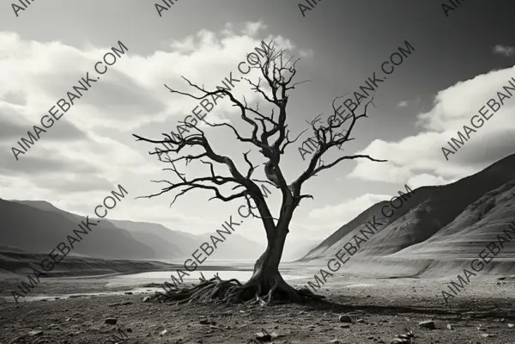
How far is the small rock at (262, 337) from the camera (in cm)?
853.5
